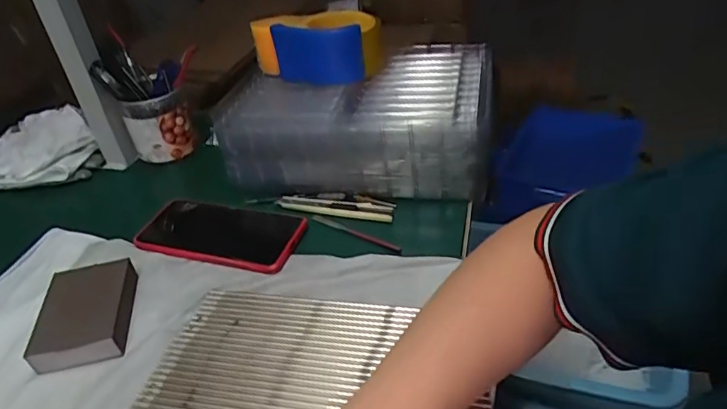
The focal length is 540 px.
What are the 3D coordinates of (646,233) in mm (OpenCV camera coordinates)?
(146, 15, 279)

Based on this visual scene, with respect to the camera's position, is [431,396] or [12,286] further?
[12,286]

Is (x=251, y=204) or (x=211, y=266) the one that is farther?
(x=251, y=204)

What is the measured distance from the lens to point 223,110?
569mm

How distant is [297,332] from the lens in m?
0.433

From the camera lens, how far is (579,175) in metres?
1.302

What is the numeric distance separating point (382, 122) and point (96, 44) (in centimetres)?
32.6

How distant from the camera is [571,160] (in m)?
1.294

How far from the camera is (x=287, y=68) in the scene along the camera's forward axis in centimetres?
58.8

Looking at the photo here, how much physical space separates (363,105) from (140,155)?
29.5 centimetres

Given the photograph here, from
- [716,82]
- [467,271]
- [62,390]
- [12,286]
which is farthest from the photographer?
[716,82]

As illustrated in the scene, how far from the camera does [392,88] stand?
1.854 feet

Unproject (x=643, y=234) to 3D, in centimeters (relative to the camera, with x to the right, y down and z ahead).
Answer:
(14.6, 1.6, 28.0)

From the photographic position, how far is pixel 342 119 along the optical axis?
52.7cm

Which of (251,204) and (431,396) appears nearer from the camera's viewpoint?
(431,396)

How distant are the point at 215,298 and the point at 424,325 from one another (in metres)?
0.211

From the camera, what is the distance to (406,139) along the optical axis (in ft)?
1.692

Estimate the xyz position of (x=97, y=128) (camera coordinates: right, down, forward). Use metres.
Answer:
(-0.315, -0.090, 0.639)

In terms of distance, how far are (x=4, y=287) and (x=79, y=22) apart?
0.274 metres

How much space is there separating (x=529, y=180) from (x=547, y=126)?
0.433 feet

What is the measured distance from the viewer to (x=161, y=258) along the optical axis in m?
0.519

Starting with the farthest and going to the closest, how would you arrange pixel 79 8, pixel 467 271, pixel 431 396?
pixel 79 8
pixel 467 271
pixel 431 396

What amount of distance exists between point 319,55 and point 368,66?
2.10 inches
